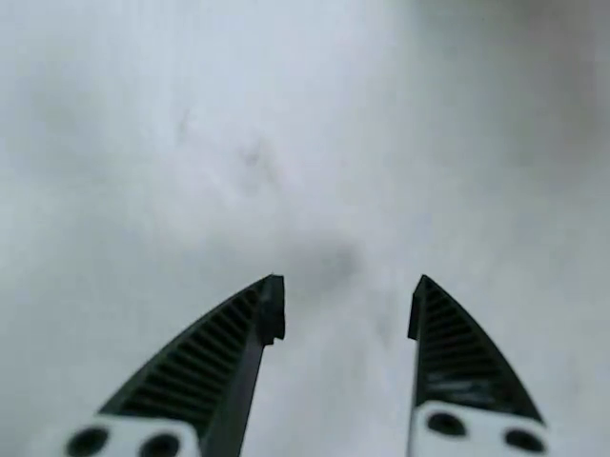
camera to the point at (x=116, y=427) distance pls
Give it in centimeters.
7.3 cm.
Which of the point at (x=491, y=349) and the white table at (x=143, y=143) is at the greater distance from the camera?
The white table at (x=143, y=143).
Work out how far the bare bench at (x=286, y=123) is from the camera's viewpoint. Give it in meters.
0.159 m.
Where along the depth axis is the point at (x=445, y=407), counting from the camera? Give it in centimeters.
7.5 cm.
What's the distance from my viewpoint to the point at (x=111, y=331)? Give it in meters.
0.158 m.
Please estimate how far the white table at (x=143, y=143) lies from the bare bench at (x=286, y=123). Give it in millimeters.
55 mm.
